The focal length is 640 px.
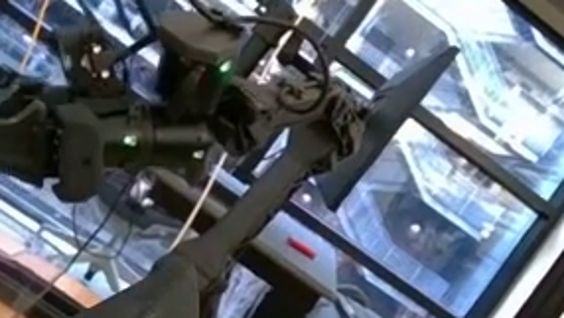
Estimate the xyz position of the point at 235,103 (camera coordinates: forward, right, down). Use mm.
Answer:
(512, -36, -43)

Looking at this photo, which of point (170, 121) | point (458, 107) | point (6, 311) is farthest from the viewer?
point (458, 107)

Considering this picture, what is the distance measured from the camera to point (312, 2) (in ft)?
10.239

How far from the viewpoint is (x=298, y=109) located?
0.547m

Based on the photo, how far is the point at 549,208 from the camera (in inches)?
121.48

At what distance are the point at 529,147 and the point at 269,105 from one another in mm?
2886

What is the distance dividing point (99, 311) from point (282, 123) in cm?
46.1

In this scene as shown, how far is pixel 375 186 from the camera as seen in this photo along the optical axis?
3.195 m

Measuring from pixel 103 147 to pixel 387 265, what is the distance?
287.2cm

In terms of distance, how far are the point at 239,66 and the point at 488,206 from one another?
287.8 cm

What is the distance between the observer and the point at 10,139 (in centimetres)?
46.3

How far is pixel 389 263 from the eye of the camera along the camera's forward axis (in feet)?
10.503

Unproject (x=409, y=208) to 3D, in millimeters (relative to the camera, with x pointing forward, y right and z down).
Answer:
(3183, 644, 249)

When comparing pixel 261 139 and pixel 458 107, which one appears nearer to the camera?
pixel 261 139

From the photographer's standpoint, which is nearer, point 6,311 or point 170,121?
point 170,121

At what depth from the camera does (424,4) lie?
124.06 inches

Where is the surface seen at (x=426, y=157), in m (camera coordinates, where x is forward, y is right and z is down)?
(3.168, 0.730, -0.009)

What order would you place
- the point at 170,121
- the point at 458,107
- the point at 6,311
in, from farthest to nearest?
the point at 458,107 → the point at 6,311 → the point at 170,121

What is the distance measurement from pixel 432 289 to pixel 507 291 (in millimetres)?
369

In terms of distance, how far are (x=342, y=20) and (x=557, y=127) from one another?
119.3 cm

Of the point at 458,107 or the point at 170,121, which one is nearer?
the point at 170,121

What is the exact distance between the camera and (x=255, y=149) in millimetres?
530

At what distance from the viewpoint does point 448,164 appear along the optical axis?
3157 millimetres
